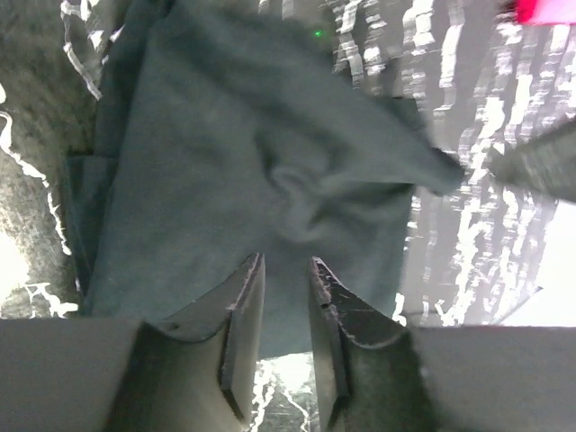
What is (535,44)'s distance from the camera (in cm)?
35.7

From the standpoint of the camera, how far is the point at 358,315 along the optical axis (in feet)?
0.277

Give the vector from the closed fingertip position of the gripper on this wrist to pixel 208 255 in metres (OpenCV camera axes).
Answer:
(-0.051, 0.004, 0.082)

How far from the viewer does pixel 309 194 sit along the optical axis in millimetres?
259

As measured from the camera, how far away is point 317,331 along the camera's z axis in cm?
9.9

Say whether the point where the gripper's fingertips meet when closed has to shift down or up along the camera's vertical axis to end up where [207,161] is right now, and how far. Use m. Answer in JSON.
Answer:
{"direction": "up", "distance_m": 0.054}

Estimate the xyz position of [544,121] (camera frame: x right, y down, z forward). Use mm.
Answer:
(314, -120, 426)

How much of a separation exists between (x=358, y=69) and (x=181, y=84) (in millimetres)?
127

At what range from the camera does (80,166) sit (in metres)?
0.173

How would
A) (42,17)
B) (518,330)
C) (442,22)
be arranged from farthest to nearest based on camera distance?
(442,22) → (42,17) → (518,330)

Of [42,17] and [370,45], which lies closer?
[42,17]

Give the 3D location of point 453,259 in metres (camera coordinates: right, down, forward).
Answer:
(0.196, 0.048, 0.419)

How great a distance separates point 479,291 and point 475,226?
0.127m

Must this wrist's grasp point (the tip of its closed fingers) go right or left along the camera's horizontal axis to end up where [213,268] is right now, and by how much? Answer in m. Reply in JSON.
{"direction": "left", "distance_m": 0.049}

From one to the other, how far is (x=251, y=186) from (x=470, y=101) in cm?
23.8

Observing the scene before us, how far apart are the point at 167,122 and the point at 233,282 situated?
118 millimetres

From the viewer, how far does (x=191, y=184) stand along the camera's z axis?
20.8 centimetres

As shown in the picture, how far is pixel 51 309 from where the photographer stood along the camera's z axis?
189 mm

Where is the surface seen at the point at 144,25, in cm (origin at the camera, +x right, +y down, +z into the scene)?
(-7.0, -9.3, 16.7)

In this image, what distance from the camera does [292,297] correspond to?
11.27 inches

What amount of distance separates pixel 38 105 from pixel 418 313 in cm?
40.9

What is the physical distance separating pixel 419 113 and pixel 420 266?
170mm

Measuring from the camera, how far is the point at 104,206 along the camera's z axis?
0.186 m

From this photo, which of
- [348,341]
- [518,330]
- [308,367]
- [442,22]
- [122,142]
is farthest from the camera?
[308,367]

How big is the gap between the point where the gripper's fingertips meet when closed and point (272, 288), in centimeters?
12.8

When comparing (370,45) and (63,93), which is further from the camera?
(370,45)

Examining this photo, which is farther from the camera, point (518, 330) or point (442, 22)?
point (442, 22)
